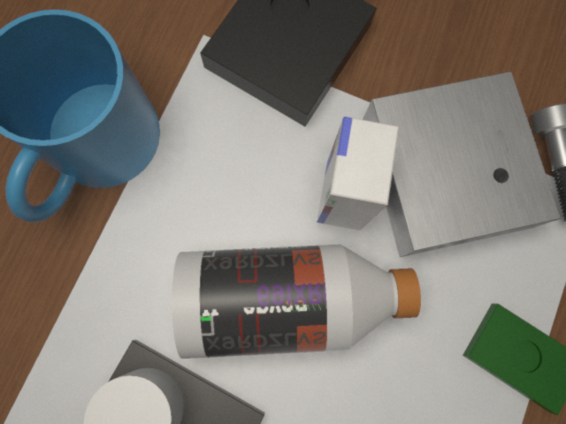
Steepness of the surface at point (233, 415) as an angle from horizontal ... 0°
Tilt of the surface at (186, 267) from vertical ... 50°
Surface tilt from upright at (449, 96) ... 90°
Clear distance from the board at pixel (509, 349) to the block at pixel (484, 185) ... 1.7in
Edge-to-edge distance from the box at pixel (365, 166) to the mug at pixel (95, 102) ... 4.7in
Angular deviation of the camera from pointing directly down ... 12°
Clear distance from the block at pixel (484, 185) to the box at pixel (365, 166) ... 0.2in
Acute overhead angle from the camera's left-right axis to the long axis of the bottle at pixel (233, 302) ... 3°
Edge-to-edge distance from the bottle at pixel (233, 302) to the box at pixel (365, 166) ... 0.7in
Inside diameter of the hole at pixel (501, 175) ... 0.4in
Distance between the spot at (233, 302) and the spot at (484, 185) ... 6.9in
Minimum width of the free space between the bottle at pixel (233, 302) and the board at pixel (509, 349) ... 1.9in
